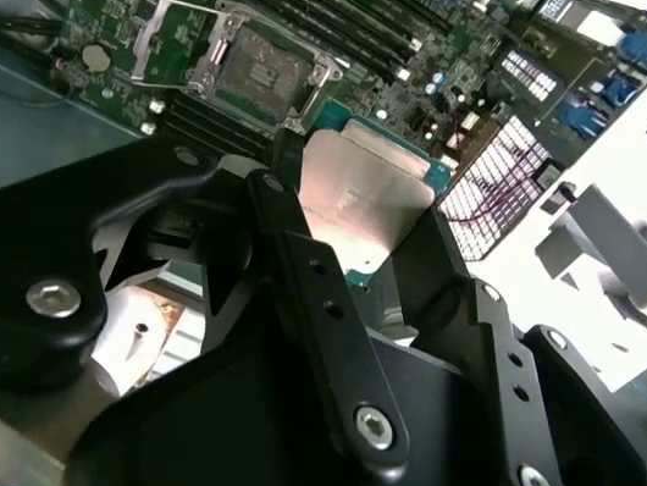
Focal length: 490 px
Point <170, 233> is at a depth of 102 millimetres.
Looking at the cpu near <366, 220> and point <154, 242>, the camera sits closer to point <154, 242>.
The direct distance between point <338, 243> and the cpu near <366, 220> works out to 12 millimetres.
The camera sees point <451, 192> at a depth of 368 millimetres.
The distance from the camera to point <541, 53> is 287 millimetres.
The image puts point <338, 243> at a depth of 152 millimetres.
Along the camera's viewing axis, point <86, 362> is 65 millimetres out.
